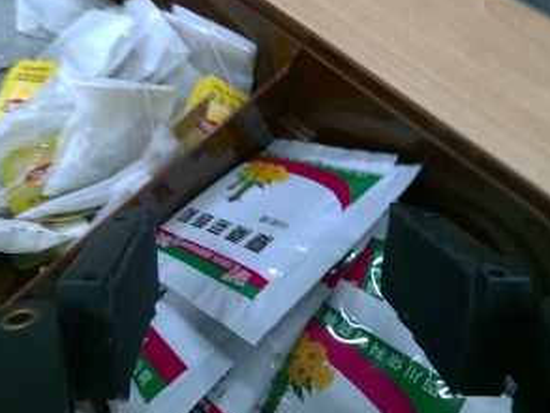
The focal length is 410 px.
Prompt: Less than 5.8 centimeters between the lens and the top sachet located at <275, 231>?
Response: no

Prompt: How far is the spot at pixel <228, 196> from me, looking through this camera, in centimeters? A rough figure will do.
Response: 14 centimeters

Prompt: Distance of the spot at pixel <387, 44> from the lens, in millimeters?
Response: 226 millimeters

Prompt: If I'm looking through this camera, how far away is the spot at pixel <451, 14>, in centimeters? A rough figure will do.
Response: 24 centimeters

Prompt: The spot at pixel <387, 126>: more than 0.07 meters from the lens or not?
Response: yes

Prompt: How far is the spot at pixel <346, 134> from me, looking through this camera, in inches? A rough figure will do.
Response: 6 inches

